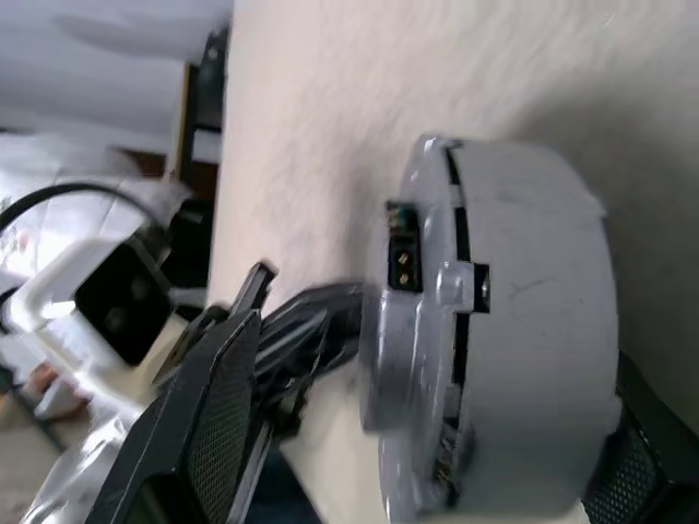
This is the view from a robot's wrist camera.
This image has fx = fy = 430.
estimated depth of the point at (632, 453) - 2.5 in
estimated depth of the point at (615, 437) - 2.6 in
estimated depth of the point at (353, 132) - 8.9 in
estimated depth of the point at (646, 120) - 3.7 in
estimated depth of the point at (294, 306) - 5.8 in
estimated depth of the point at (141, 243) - 6.9 in
